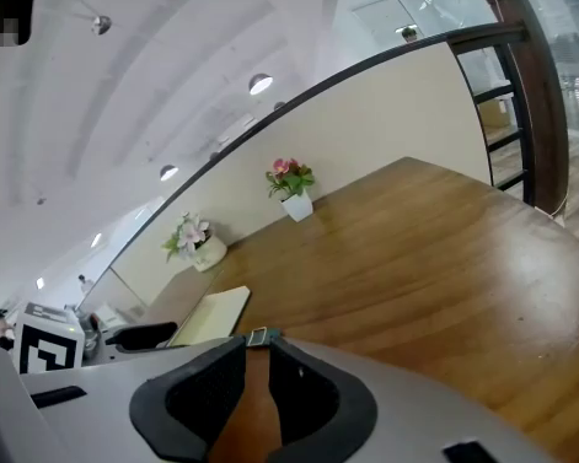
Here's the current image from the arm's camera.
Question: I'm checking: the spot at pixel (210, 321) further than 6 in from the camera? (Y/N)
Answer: Y.

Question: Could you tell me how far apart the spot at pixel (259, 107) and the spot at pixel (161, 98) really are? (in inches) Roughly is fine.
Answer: The real-world distance between the spot at pixel (259, 107) and the spot at pixel (161, 98) is approximately 97 in.

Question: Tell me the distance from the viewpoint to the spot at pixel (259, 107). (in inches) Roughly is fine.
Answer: The spot at pixel (259, 107) appears at a camera distance of 176 in.

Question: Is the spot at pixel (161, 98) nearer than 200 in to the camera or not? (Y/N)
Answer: Y.

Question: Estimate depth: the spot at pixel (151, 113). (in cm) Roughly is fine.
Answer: The distance from the camera to the spot at pixel (151, 113) is 312 cm.

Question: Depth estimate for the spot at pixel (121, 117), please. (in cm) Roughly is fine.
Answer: The spot at pixel (121, 117) lies at roughly 248 cm from the camera.

